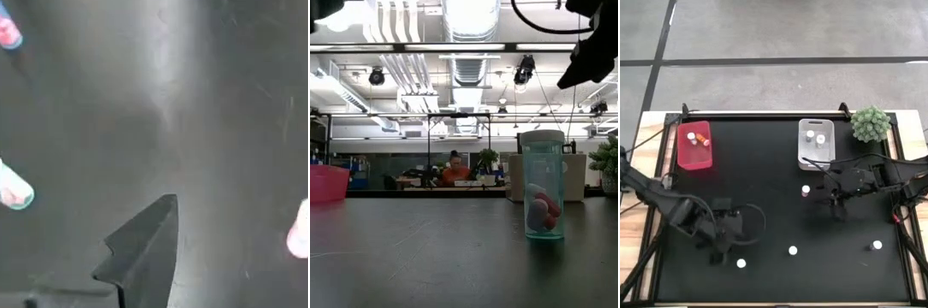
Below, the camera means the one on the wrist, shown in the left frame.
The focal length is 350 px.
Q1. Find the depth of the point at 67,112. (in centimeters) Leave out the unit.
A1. 33.2

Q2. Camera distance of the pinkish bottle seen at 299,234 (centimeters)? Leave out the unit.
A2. 21.5

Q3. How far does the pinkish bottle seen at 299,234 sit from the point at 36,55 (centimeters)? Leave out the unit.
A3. 29.6

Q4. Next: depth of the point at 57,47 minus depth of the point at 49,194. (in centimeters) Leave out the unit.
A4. 7.4

